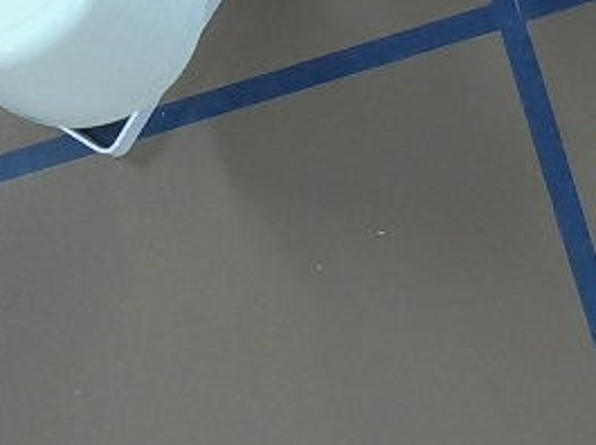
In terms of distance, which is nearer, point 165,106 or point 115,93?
point 115,93

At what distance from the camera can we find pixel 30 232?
40.0 centimetres

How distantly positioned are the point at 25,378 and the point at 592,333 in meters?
0.211

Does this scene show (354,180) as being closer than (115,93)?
No

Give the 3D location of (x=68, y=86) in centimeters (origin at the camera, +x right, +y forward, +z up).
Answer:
(-5.6, 26.4, 3.3)

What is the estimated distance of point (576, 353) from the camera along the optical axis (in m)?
0.373

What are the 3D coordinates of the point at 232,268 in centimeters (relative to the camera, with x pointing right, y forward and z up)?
(-2.4, 39.0, -1.7)

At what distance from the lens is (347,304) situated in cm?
38.4

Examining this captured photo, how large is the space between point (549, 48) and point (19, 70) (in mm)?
206

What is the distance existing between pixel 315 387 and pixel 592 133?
137 millimetres

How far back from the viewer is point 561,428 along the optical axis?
1.223 feet

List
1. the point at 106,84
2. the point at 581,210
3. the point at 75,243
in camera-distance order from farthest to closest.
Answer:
the point at 75,243
the point at 581,210
the point at 106,84

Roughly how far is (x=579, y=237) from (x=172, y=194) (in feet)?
0.494

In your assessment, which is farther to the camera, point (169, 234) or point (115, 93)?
point (169, 234)

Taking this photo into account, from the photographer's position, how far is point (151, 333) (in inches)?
15.48

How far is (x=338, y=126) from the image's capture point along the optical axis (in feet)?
1.266

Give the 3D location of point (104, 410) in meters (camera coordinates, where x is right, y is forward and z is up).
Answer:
(-0.072, 0.395, -0.070)

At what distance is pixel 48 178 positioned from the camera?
39.9 cm

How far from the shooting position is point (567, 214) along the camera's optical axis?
0.374 metres

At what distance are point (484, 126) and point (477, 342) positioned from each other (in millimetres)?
79

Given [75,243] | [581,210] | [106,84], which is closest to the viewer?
[106,84]

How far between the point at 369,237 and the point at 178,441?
10.4 centimetres

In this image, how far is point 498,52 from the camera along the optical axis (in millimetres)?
379
